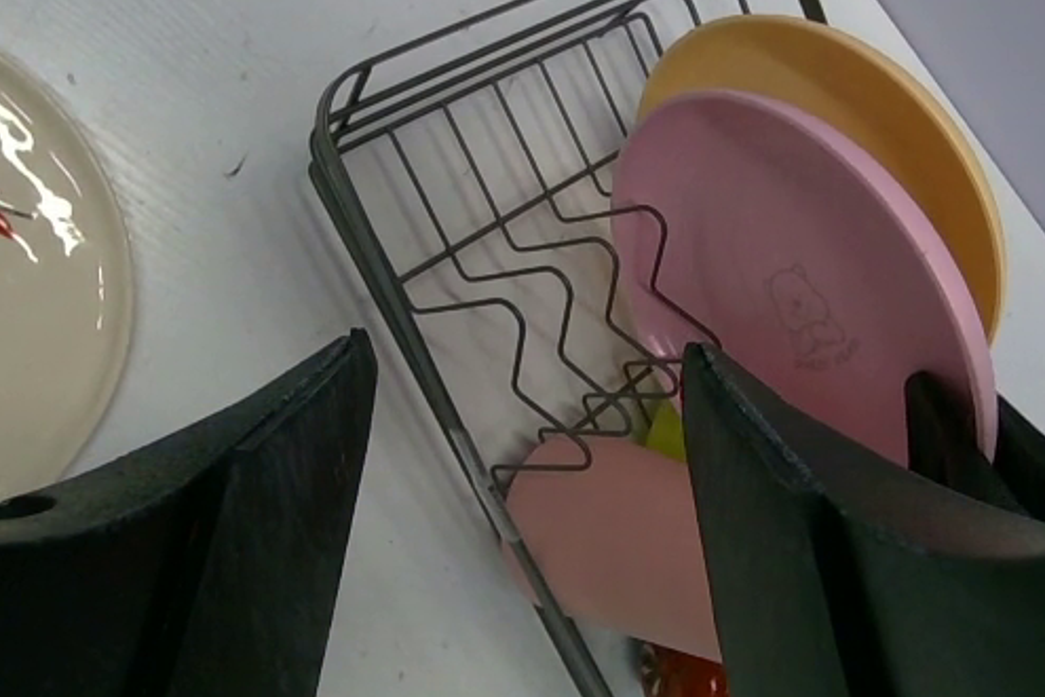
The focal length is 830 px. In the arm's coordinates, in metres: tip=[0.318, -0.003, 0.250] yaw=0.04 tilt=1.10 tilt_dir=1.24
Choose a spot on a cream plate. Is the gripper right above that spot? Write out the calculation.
Cream plate: pixel (9, 288)
Spot straight below the gripper: (219, 343)
Gap right in the picture ≈ -0.075 m
Gap up in the picture ≈ 0.020 m
Picture right, in the arm's axes = (cos(yaw), sin(yaw)) = (cos(0.04), sin(0.04)) = (0.999, 0.040)
Picture up, in the arm's axes = (-sin(yaw), cos(yaw)) = (-0.040, 0.999)
Move = gap right × picture right + gap up × picture up = -0.075 × (0.999, 0.040) + 0.020 × (-0.040, 0.999) = (-0.076, 0.017) m
Goal = tip + move = (0.318, -0.003) + (-0.076, 0.017) = (0.242, 0.014) m
Distance to move = √((-0.076)² + 0.017²) = 0.078 m
Lined up (within 0.02 m)? 0.078 ≥ 0.02, so no
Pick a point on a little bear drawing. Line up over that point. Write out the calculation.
Little bear drawing: pixel (803, 309)
Spot straight below the gripper: (219, 343)
Gap right in the picture ≈ 0.188 m
Gap up in the picture ≈ 0.016 m
Picture right, in the arm's axes = (cos(yaw), sin(yaw)) = (cos(0.04), sin(0.04)) = (0.999, 0.040)
Picture up, in the arm's axes = (-sin(yaw), cos(yaw)) = (-0.040, 0.999)
Move = gap right × picture right + gap up × picture up = 0.188 × (0.999, 0.040) + 0.016 × (-0.040, 0.999) = (0.187, 0.024) m
Goal = tip + move = (0.318, -0.003) + (0.187, 0.024) = (0.505, 0.021) m
Distance to move = √(0.187² + 0.024²) = 0.189 m
Lined up to begin with (within 0.02 m)? 0.189 ≥ 0.02, so no
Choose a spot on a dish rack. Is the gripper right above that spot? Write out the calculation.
Dish rack: pixel (465, 146)
Spot straight below the gripper: (219, 343)
Gap right in the picture ≈ 0.111 m
Gap up in the picture ≈ 0.098 m
Picture right, in the arm's axes = (cos(yaw), sin(yaw)) = (cos(0.04), sin(0.04)) = (0.999, 0.040)
Picture up, in the arm's axes = (-sin(yaw), cos(yaw)) = (-0.040, 0.999)
Move = gap right × picture right + gap up × picture up = 0.111 × (0.999, 0.040) + 0.098 × (-0.040, 0.999) = (0.107, 0.102) m
Goal = tip + move = (0.318, -0.003) + (0.107, 0.102) = (0.425, 0.099) m
Distance to move = √(0.107² + 0.102²) = 0.148 m
Lined up (within 0.02 m)? 0.148 ≥ 0.02, so no
